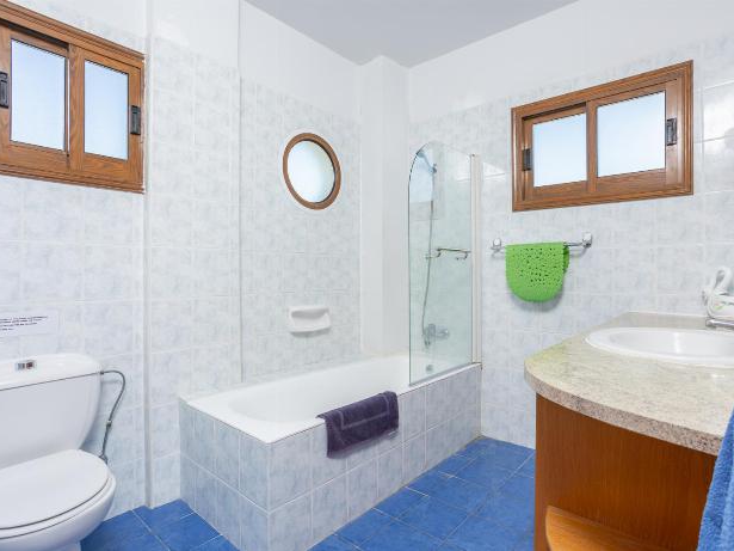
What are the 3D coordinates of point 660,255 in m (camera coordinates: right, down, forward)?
(1.51, -0.10, 2.04)

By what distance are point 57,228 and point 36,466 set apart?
37.1 inches

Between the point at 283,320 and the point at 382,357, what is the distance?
2.50 ft

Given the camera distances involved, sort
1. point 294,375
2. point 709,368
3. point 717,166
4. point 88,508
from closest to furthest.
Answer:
point 709,368 → point 88,508 → point 717,166 → point 294,375

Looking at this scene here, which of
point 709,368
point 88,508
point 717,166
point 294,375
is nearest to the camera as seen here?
point 709,368

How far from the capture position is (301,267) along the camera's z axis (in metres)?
2.74

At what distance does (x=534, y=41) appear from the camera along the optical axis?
2.50m

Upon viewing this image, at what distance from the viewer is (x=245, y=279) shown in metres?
2.45

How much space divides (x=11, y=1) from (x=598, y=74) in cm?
278

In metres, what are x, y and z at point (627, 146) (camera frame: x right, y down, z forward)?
(1.45, -0.72, 2.21)

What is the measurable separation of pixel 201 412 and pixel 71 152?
129 centimetres

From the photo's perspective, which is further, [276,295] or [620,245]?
[276,295]

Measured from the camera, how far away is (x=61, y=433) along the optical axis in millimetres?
1656

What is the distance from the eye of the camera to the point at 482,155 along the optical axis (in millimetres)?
2740

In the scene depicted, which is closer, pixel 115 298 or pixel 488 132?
pixel 115 298

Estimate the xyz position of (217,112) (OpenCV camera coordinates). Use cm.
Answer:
(-80, -87, 222)

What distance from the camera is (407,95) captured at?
318cm

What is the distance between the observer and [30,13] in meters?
1.72

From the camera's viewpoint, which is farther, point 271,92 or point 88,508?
point 271,92

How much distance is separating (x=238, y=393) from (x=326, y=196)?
1.47m

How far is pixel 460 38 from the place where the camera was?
275 centimetres

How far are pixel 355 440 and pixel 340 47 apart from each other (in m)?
2.58

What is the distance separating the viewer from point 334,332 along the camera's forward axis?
293 cm
